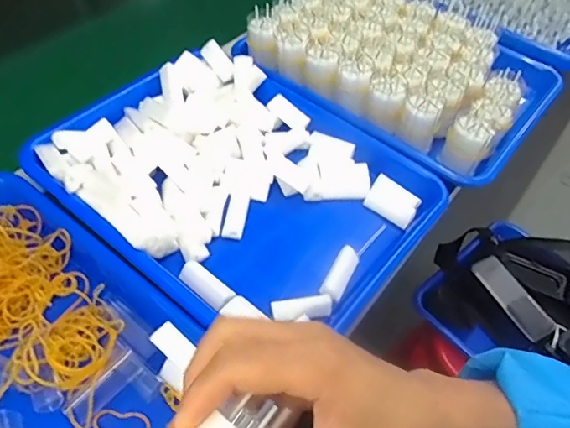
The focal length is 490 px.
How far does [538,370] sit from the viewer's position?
29.0cm

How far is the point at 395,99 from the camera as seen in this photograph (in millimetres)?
482

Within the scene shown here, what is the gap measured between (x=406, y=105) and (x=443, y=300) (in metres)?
0.350

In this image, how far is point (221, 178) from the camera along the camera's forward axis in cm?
45.6

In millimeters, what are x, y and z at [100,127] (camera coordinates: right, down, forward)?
(-177, -83, 470)

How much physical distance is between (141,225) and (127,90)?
191 millimetres

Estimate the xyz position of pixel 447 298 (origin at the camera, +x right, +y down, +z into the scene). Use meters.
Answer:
(0.239, 0.124, 0.722)

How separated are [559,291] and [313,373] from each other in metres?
0.635

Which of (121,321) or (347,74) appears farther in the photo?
(347,74)

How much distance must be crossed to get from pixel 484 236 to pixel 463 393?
54.6 centimetres

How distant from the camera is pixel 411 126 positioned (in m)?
0.483

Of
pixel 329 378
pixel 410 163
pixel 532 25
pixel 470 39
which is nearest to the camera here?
pixel 329 378

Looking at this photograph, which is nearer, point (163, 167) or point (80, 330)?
point (80, 330)

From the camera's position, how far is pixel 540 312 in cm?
66.8

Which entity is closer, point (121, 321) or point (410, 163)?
point (121, 321)

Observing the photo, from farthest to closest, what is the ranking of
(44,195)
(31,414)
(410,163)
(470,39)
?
(470,39)
(410,163)
(44,195)
(31,414)

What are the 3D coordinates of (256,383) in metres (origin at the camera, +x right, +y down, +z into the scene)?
(-0.012, 0.074, 0.214)

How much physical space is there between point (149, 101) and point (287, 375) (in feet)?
1.184

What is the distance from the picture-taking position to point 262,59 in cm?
55.7

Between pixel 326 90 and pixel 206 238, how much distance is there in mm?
220

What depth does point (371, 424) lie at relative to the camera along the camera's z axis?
8.59 inches

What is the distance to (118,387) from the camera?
342mm

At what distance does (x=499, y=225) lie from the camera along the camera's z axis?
0.773m
